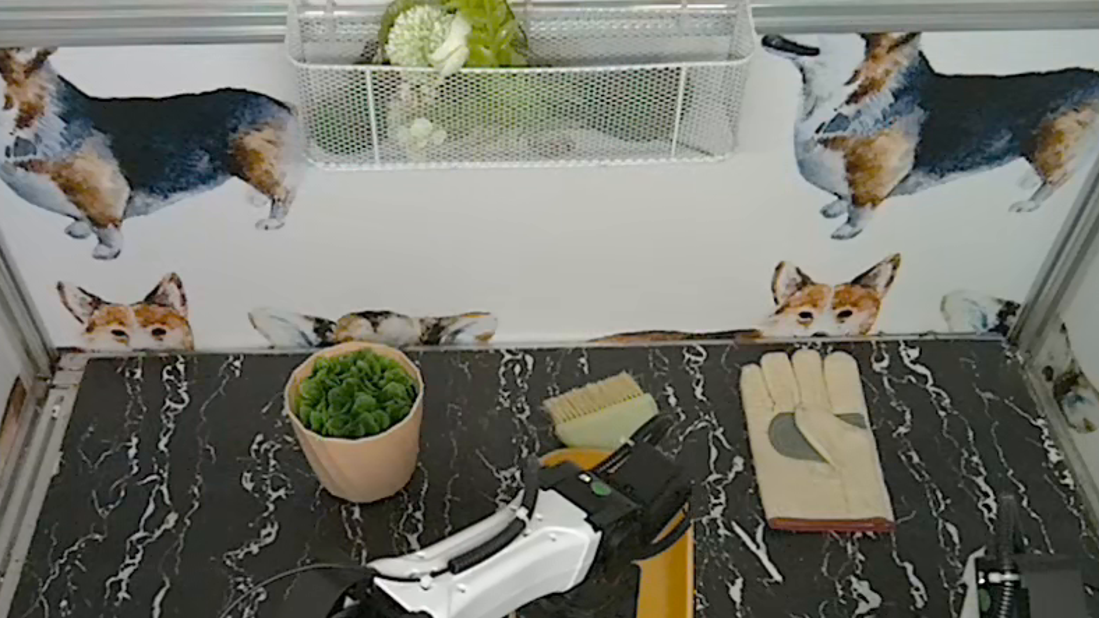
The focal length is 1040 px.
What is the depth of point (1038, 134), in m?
1.078
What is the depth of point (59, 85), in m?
1.010
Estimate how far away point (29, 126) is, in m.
1.038
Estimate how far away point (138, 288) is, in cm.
120.8
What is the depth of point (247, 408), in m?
1.190
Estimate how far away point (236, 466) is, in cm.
113.6
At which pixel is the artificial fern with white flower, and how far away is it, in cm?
(472, 16), 83.4 cm
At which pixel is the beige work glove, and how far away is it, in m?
(809, 410), 1.160 m
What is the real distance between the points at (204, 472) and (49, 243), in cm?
30.7
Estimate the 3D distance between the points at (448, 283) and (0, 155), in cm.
49.2
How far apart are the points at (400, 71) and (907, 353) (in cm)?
71.2
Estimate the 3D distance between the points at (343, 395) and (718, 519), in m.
0.408
